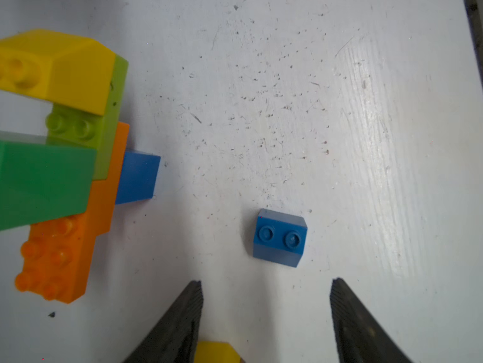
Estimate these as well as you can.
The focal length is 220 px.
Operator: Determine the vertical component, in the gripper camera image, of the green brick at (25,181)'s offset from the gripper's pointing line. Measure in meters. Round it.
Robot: According to the wrist camera, the green brick at (25,181) sits relative to the claw's center line at 0.04 metres up.
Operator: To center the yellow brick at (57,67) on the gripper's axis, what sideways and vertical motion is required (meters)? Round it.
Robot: In the wrist camera view, aligning the jaws with the yellow brick at (57,67) takes a move of 0.08 metres to the left and 0.08 metres up.
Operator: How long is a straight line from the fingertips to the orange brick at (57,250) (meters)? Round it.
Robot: The straight-line distance between the gripper tips and the orange brick at (57,250) is 0.11 metres.
